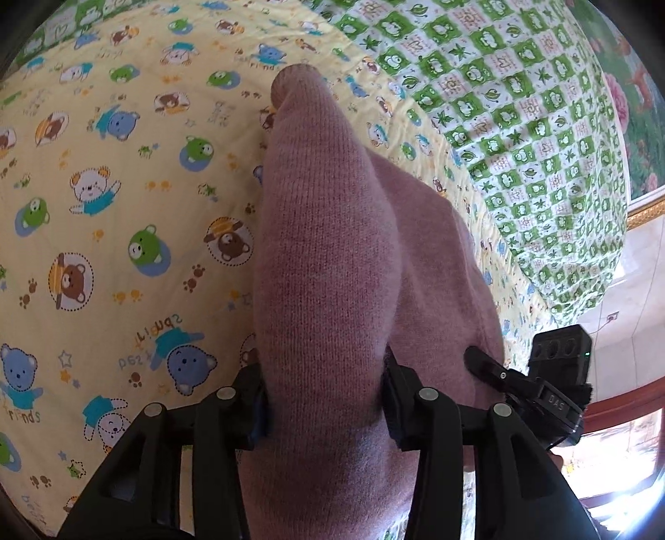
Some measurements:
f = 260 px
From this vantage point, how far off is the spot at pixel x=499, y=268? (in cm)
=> 44.9
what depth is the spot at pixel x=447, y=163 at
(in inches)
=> 13.5
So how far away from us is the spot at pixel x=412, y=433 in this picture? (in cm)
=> 6.4
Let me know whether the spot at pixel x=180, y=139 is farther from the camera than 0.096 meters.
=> Yes.
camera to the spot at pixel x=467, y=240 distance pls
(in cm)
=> 23.2
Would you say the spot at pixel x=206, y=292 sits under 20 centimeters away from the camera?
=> Yes.
